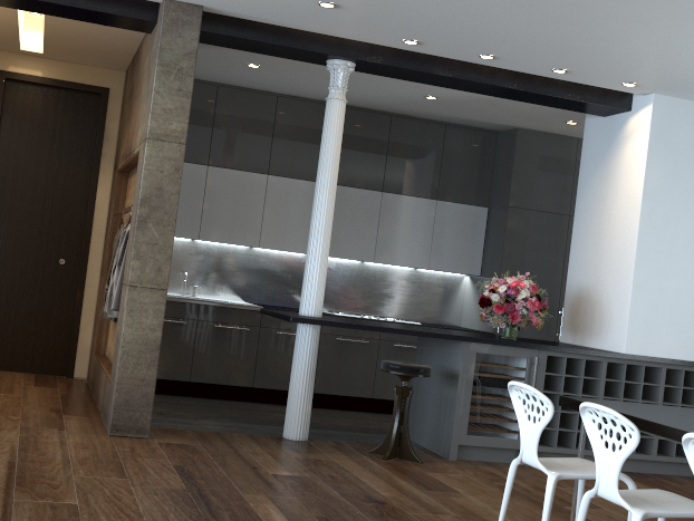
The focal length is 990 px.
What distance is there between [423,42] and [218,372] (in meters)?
3.72

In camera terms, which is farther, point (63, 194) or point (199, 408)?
point (63, 194)

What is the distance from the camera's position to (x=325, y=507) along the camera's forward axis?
5362 millimetres

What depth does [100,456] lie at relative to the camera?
591cm

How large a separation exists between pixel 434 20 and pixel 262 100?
344 cm

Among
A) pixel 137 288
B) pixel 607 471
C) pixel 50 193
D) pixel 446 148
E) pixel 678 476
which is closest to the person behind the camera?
pixel 607 471

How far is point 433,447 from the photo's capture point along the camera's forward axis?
7734 millimetres

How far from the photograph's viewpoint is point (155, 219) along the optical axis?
670cm

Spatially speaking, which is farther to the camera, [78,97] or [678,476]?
[78,97]

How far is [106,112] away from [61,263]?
1521mm

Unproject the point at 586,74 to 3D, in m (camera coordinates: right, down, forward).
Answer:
(1.79, -1.40, 7.51)

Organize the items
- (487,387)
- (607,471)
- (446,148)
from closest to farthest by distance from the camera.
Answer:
(607,471)
(487,387)
(446,148)

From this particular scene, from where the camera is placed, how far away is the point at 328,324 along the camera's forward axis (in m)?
7.09

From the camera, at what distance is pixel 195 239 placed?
9488 millimetres

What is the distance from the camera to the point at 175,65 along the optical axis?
6.72 meters

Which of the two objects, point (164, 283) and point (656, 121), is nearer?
point (164, 283)

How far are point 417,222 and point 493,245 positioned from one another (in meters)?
0.82

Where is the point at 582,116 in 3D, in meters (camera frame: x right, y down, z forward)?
(2.15, -1.32, 9.13)

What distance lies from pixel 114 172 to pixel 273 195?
61.1 inches

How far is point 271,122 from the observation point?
9.68 m

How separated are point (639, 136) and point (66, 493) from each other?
5.30 m

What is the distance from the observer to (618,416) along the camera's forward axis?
4127 mm

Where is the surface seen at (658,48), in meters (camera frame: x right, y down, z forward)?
(2.04, -1.39, 6.58)
